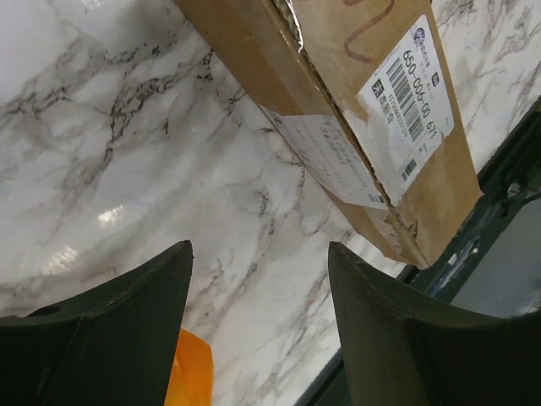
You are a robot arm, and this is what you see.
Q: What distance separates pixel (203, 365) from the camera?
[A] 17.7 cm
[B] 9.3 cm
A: A
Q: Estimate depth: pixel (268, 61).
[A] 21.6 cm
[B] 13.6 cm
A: B
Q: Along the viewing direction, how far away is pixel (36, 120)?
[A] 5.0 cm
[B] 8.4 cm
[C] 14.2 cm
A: C
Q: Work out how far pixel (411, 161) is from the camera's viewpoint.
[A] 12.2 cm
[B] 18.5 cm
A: B
